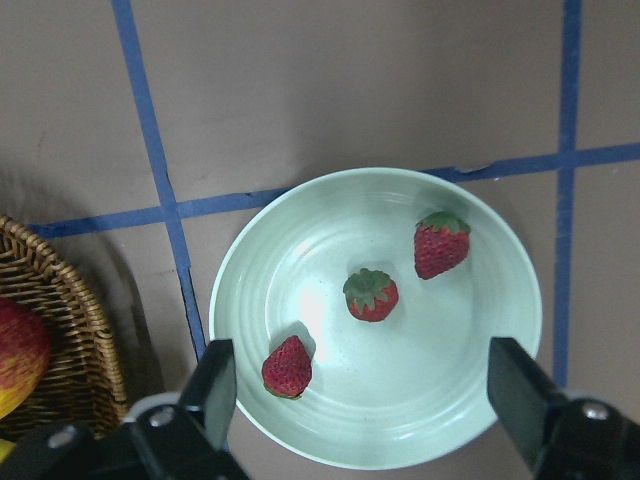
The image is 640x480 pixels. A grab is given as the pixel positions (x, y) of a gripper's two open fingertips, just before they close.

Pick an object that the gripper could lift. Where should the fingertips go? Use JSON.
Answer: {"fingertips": [[332, 289], [409, 287]]}

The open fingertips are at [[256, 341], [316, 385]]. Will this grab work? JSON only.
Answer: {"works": true}

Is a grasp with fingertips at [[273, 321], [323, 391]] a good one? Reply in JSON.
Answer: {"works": true}

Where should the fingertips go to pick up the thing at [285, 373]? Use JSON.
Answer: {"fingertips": [[248, 354], [328, 370]]}

